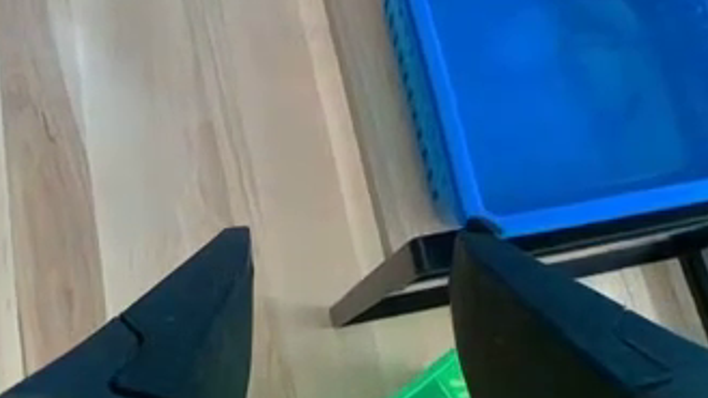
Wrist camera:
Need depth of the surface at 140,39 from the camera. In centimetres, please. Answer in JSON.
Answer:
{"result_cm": 39.9}
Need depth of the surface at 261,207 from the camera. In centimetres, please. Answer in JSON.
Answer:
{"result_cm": 38.8}
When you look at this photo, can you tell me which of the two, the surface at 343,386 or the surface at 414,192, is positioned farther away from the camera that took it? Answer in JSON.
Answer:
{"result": "surface at 343,386"}
